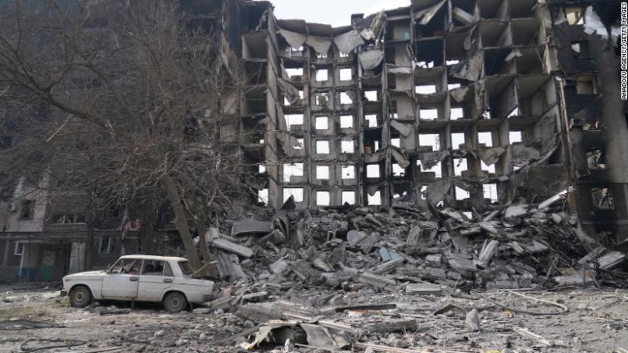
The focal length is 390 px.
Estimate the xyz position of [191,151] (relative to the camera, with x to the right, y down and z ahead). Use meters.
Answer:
(-4.01, -0.81, 12.88)

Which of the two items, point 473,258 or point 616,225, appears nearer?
point 473,258

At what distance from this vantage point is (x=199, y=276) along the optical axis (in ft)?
37.5

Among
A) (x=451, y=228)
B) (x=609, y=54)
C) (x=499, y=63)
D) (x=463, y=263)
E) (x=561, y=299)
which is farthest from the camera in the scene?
(x=499, y=63)

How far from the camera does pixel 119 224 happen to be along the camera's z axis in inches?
1080

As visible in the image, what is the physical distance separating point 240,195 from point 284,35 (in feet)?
68.1

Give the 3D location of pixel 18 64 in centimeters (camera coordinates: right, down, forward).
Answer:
(-947, -359, 1261)

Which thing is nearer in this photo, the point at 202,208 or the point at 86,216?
the point at 202,208

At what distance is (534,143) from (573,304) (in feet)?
76.3

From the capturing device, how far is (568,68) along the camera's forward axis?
28516mm

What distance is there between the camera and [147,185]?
15117mm

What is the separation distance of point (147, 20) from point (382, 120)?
2238 cm

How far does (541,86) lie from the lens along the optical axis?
3155 cm

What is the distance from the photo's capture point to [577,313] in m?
9.51

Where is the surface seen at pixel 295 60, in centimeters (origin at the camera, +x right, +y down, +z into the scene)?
(-183, -1112, 3791)

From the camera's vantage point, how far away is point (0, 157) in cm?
1554

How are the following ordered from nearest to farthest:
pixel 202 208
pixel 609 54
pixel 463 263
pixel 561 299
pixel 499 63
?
pixel 561 299
pixel 202 208
pixel 463 263
pixel 609 54
pixel 499 63

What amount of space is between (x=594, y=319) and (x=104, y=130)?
1465cm

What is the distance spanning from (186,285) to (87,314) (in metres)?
2.43

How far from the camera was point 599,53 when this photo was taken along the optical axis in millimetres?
28312

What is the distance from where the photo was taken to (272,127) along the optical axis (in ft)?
109

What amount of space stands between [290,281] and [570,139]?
22258 mm

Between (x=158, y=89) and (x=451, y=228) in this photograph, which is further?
(x=451, y=228)
